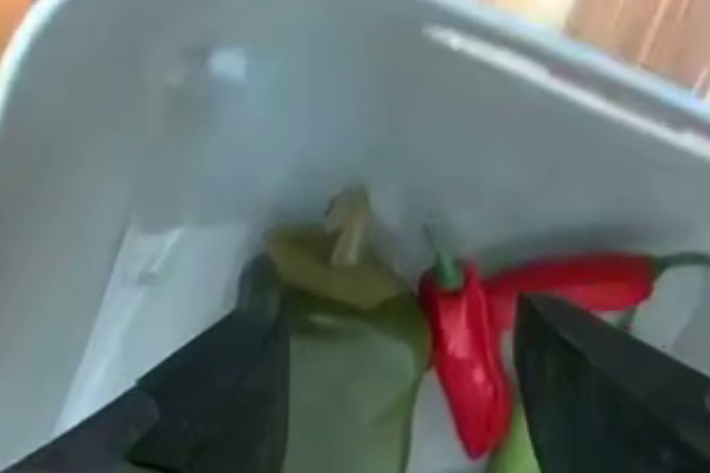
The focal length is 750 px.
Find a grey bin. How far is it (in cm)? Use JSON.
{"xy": [242, 73], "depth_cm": 15.1}
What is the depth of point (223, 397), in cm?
7.3
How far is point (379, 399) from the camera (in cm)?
13.8
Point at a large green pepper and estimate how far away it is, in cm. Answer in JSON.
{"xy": [323, 286], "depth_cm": 13.5}
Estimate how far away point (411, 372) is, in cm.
13.8
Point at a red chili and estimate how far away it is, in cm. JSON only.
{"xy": [453, 295], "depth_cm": 14.7}
